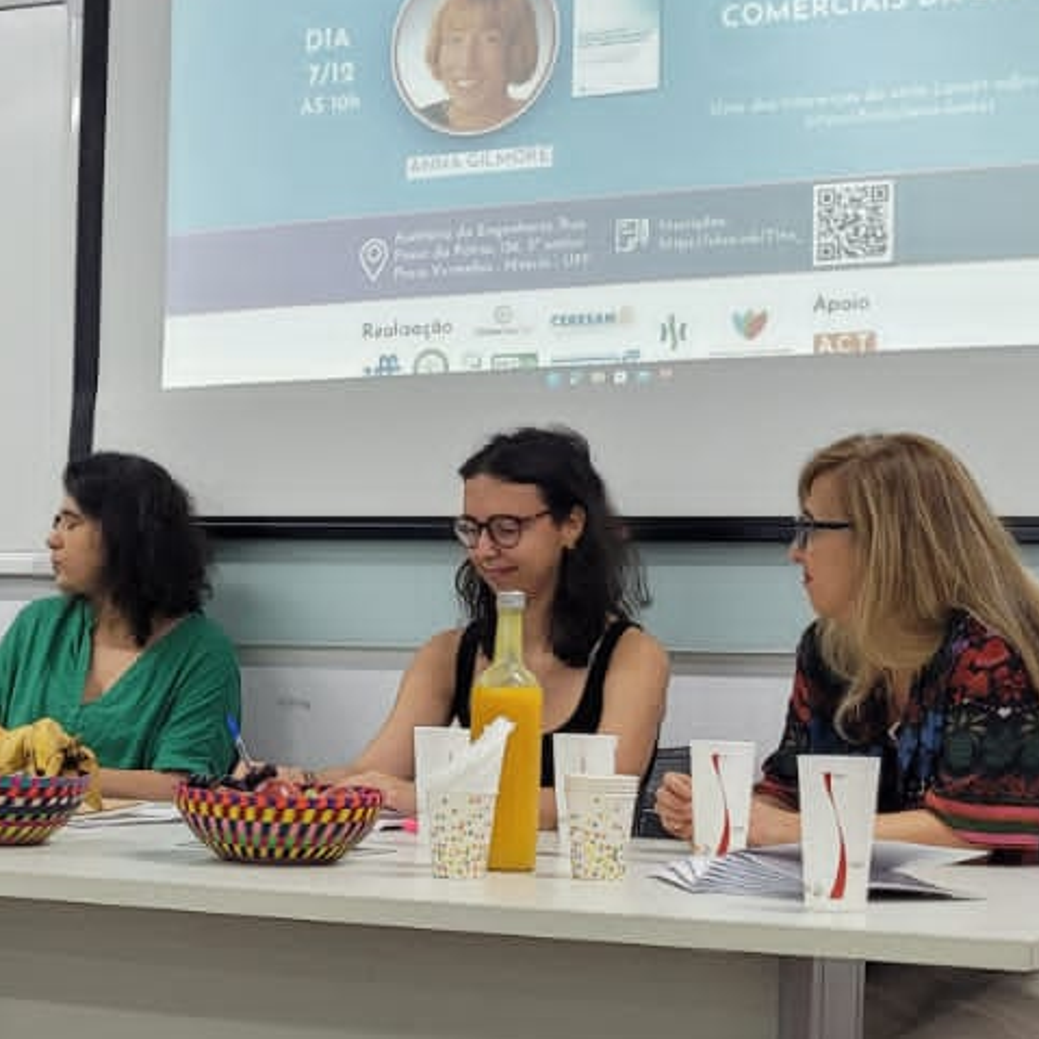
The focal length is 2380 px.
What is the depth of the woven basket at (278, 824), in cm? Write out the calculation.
Opposite edges: (178, 812), (381, 812)
Physical span ≈ 16.6 cm
Span in pixels = 381 - 178 = 203 px
Distance = focal length * physical span / span in pixels = 2380 * 16.6 / 203 = 194.6 cm
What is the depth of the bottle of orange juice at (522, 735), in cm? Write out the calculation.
Opposite edges: (500, 592), (513, 873)
Physical span ≈ 23.7 cm
Span in pixels = sqrt((513 - 500)^2 + (873 - 592)^2) = 281 px
Distance = focal length * physical span / span in pixels = 2380 * 23.7 / 281 = 200.7 cm
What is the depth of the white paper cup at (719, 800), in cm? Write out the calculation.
Opposite edges: (721, 741), (720, 857)
Physical span ≈ 10.0 cm
Span in pixels = sqrt((721 - 720)^2 + (857 - 741)^2) = 116 px
Distance = focal length * physical span / span in pixels = 2380 * 10.0 / 116 = 205.2 cm
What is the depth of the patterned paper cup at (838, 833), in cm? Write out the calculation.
Opposite edges: (838, 757), (838, 907)
Physical span ≈ 11.3 cm
Span in pixels = 907 - 757 = 150 px
Distance = focal length * physical span / span in pixels = 2380 * 11.3 / 150 = 179.3 cm
